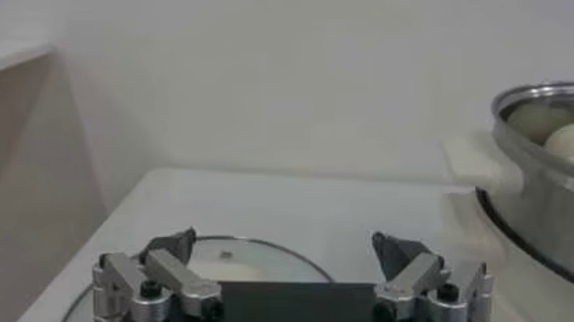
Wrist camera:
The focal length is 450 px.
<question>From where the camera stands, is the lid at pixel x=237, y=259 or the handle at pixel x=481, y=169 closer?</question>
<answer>That would be the handle.</answer>
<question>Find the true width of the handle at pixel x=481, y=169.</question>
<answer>Just about 5cm.</answer>
